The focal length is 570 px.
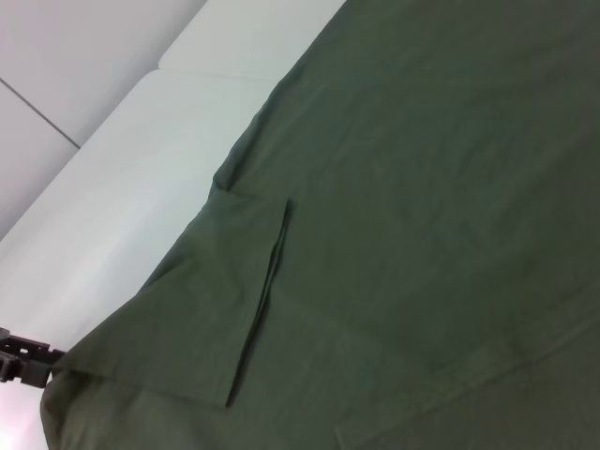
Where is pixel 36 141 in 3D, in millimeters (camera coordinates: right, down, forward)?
(-372, -119, 794)

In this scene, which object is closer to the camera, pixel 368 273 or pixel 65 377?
pixel 368 273

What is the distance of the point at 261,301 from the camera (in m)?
0.447

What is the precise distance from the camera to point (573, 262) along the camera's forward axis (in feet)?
1.100

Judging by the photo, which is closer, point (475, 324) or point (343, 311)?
point (475, 324)

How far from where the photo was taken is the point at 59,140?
0.816 meters

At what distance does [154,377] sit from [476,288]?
10.33 inches

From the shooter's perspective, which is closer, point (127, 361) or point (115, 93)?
point (127, 361)

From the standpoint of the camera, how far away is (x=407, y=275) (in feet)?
1.283

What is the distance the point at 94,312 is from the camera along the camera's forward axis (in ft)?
1.855

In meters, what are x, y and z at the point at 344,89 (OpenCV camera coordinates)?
(0.039, -0.135, 0.559)

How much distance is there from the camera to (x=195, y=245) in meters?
0.528

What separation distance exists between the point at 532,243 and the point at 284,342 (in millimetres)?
182

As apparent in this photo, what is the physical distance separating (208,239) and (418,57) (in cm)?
25.7

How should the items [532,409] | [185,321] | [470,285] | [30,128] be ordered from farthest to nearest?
1. [30,128]
2. [185,321]
3. [470,285]
4. [532,409]

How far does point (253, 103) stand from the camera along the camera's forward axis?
0.639 meters

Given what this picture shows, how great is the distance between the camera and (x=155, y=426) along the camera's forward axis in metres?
0.431

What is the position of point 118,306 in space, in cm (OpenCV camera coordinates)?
(-18.0, 7.6, 55.1)

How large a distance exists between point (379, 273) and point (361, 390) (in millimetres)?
85

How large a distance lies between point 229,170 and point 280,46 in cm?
20.0

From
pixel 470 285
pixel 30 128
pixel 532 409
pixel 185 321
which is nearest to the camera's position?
pixel 532 409

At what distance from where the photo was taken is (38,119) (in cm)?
78.9

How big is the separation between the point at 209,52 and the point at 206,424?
531mm
